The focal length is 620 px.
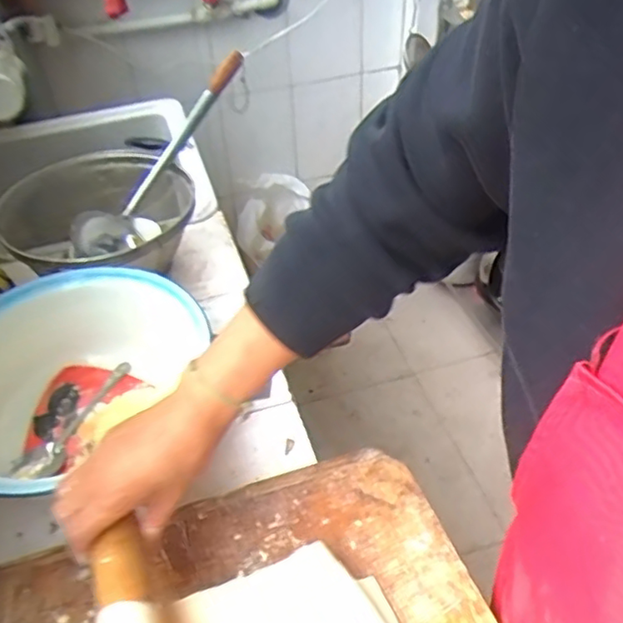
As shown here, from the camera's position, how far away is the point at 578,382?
0.198 metres

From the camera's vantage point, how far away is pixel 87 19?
48.22 inches

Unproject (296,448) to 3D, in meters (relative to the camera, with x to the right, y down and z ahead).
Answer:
(-0.016, 0.139, 0.632)

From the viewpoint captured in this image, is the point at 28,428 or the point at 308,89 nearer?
the point at 28,428

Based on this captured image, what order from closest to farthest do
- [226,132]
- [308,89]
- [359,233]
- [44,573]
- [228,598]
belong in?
1. [359,233]
2. [228,598]
3. [44,573]
4. [226,132]
5. [308,89]

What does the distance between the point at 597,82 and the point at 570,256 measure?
0.055 meters

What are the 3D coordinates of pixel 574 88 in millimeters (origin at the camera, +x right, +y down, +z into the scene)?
(85, -72, 201)

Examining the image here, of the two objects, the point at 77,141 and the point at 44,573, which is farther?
the point at 77,141

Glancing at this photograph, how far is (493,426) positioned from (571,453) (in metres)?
1.355

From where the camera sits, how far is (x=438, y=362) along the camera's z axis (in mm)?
1607

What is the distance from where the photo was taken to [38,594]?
50.2cm

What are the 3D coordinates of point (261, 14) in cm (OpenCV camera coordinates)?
(-12.0, -72.1, 151.2)

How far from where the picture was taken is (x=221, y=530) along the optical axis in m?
0.543

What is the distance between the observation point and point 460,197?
336mm

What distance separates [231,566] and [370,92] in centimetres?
143.3

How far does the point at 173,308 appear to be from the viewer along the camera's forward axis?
2.434 feet

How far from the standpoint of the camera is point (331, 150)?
1.739 metres

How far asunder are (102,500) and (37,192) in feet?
1.799

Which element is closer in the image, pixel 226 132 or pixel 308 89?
pixel 226 132

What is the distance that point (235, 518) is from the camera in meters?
0.550

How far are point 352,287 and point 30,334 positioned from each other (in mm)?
403

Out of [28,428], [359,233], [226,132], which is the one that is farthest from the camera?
[226,132]

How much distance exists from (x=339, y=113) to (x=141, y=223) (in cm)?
100.4
